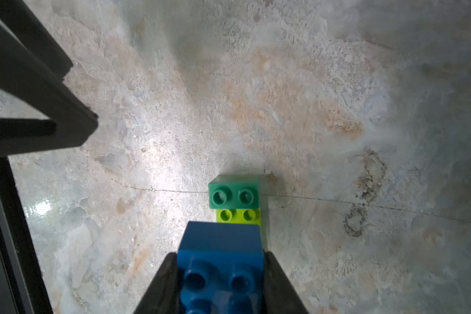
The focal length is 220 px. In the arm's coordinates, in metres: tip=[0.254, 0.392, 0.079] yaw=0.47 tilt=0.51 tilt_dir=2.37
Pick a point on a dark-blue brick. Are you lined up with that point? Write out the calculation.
Dark-blue brick: pixel (219, 270)
Where the gripper would land: (216, 264)
Error right in the image ≈ 0.003 m
Error up in the image ≈ 0.004 m
Image right, in the arm's axes = (cos(yaw), sin(yaw)) = (cos(0.47), sin(0.47)) = (0.892, 0.453)
Image up, in the arm's axes = (-sin(yaw), cos(yaw)) = (-0.453, 0.892)
Move = error right · image right + error up · image up = 0.003 · (0.892, 0.453) + 0.004 · (-0.453, 0.892) = (0.001, 0.005) m
New position = tip + move = (0.254, 0.392) + (0.001, 0.005) = (0.255, 0.397) m
Distance to move = √(0.001² + 0.005²) = 0.005 m
Lined up (within 0.02 m)? 0.005 < 0.02, so yes
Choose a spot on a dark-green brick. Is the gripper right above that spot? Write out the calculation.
Dark-green brick: pixel (233, 194)
Where the gripper would land: (216, 264)
Error right in the image ≈ 0.002 m
Error up in the image ≈ 0.018 m
Image right, in the arm's axes = (cos(yaw), sin(yaw)) = (cos(0.47), sin(0.47)) = (0.892, 0.453)
Image up, in the arm's axes = (-sin(yaw), cos(yaw)) = (-0.453, 0.892)
Move = error right · image right + error up · image up = 0.002 · (0.892, 0.453) + 0.018 · (-0.453, 0.892) = (-0.006, 0.017) m
New position = tip + move = (0.254, 0.392) + (-0.006, 0.017) = (0.248, 0.409) m
Distance to move = √((-0.006)² + 0.017²) = 0.018 m
Lined up (within 0.02 m)? 0.018 < 0.02, so yes
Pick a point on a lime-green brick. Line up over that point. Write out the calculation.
Lime-green brick: pixel (239, 216)
Where the gripper would land: (216, 264)
Error right in the image ≈ 0.006 m
Error up in the image ≈ 0.004 m
Image right, in the arm's axes = (cos(yaw), sin(yaw)) = (cos(0.47), sin(0.47)) = (0.892, 0.453)
Image up, in the arm's axes = (-sin(yaw), cos(yaw)) = (-0.453, 0.892)
Move = error right · image right + error up · image up = 0.006 · (0.892, 0.453) + 0.004 · (-0.453, 0.892) = (0.004, 0.006) m
New position = tip + move = (0.254, 0.392) + (0.004, 0.006) = (0.258, 0.398) m
Distance to move = √(0.004² + 0.006²) = 0.007 m
Lined up already (within 0.02 m)? 0.007 < 0.02, so yes
